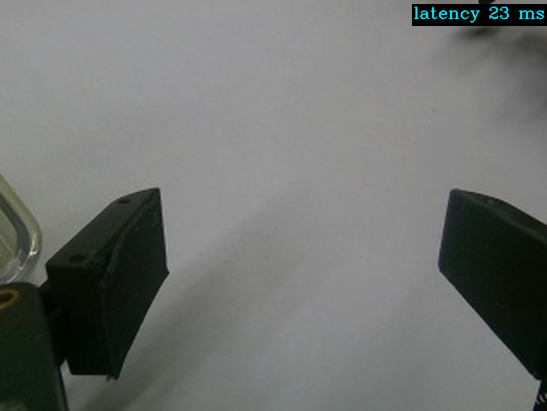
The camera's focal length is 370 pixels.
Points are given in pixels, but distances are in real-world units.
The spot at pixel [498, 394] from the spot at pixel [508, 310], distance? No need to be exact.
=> ~4 inches
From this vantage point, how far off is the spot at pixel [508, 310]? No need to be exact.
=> ~3 inches
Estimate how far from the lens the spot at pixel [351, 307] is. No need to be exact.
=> ~6 inches
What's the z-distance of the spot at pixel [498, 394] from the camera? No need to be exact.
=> ~6 inches
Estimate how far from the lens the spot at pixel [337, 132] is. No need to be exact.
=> ~8 inches
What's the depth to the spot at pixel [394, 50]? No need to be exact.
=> ~11 inches
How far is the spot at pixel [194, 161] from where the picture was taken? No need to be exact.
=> ~7 inches
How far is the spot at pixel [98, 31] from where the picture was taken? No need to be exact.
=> ~8 inches
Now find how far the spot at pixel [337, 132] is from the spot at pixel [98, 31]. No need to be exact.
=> ~6 inches
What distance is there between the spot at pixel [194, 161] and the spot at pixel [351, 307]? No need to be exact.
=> ~4 inches
